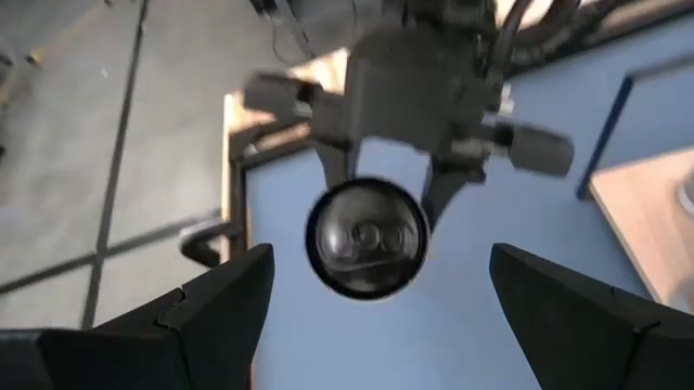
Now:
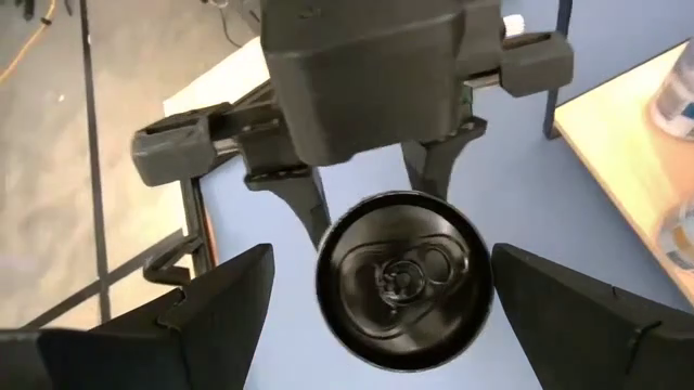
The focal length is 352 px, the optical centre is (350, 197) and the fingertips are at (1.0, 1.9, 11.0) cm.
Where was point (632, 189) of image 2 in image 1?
[654, 256]
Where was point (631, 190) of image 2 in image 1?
[652, 257]
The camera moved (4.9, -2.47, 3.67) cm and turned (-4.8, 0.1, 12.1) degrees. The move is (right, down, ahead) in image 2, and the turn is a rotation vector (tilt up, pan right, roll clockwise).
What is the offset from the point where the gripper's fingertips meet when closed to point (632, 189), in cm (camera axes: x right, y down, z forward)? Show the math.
Match in image 1: (654, 256)
Lens distortion: small
With the camera's turn undone = (654, 256) rotated by (4.8, -0.1, -12.1) degrees = (655, 162)
Parallax in y = 162 - 189 = -27 px
Pixels from centre = 162 - 197 = -35 px
Depth = (focal length * move down - pixels from centre * move ahead) / parallax = (352 * (-2.47) - (-35) * 3.67) / (-27) = (-869.44 - (-128.45)) / (-27) = -740.99 / (-27) = 27.4 cm
Right of the camera: about 22.3 cm
Down from the camera: about -0.7 cm
From the fingertips = (right, down, depth) - fingertips = (22.3, -0.7, 27.4) - (1.0, 1.9, 11.0) = (21.3, -2.6, 16.4) cm
Would the fingertips close on that exact spot? no
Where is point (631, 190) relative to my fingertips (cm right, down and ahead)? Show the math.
Match in image 1: (652, 257)
Lens distortion: small
With the camera's turn undone = (652, 257) rotated by (4.8, -0.1, -12.1) degrees = (653, 163)
Parallax in y = 163 - 190 = -27 px
Pixels from centre = 163 - 197 = -34 px
Depth = (focal length * move down - pixels from centre * move ahead) / parallax = (352 * (-2.47) - (-34) * 3.67) / (-27) = (-869.44 - (-124.78)) / (-27) = -744.66 / (-27) = 27.6 cm
Right of the camera: about 22.4 cm
Down from the camera: about -0.6 cm
From the fingertips = (right, down, depth) - fingertips = (22.4, -0.6, 27.6) - (1.0, 1.9, 11.0) = (21.4, -2.5, 16.6) cm
Would the fingertips close on that exact spot? no
